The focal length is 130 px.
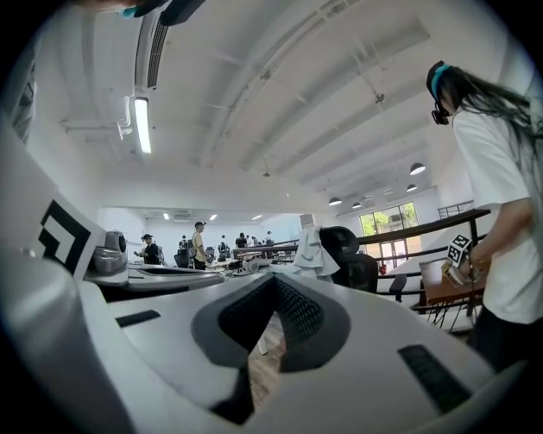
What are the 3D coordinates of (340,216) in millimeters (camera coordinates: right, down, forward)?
(3925, -26, 6867)

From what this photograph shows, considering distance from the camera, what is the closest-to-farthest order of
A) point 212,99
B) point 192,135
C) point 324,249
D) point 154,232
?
point 324,249, point 212,99, point 192,135, point 154,232

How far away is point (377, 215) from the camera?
634.1cm

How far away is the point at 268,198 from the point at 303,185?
84.28 inches

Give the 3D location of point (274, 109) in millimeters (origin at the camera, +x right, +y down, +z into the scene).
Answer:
(47, -2464, 2437)

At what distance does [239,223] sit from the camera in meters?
6.54

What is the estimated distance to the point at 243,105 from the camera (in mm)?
1996

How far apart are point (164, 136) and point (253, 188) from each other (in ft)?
11.14

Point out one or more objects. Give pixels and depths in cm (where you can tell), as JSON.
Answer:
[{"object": "white shirt", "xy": [490, 172]}, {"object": "clothing", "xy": [317, 250], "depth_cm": 65.7}, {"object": "black office chair", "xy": [356, 261], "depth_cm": 57.2}]

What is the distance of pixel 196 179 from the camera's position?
12.830ft

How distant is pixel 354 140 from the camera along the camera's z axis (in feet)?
11.57

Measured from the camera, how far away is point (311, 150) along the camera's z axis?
404.5 centimetres

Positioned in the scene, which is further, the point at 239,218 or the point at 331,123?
the point at 239,218

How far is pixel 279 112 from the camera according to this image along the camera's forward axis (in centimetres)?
254.0

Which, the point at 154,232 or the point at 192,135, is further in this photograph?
the point at 154,232

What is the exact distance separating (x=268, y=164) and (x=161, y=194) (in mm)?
3882

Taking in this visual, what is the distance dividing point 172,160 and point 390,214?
10.31m

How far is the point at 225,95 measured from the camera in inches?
72.44
